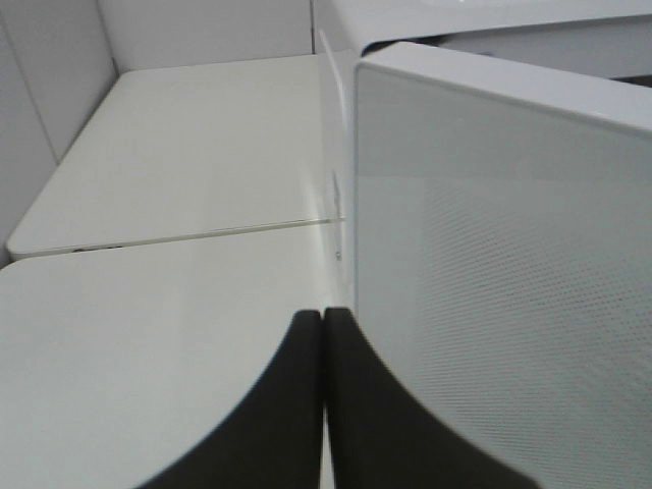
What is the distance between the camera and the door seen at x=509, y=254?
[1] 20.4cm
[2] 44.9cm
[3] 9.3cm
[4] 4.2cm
1
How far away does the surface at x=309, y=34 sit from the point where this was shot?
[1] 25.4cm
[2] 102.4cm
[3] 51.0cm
2
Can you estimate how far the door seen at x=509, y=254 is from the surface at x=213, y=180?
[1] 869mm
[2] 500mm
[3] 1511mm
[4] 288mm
2
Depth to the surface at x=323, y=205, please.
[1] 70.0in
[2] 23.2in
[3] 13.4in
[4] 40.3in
2
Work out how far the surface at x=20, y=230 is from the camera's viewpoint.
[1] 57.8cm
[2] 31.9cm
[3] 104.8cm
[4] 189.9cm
1
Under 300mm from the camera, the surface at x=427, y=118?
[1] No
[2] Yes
2
